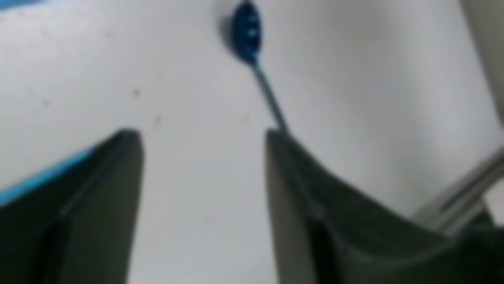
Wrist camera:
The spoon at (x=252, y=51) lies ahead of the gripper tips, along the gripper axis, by 23.5 centimeters.
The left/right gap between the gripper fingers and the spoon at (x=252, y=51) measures 3.4 centimeters to the right.
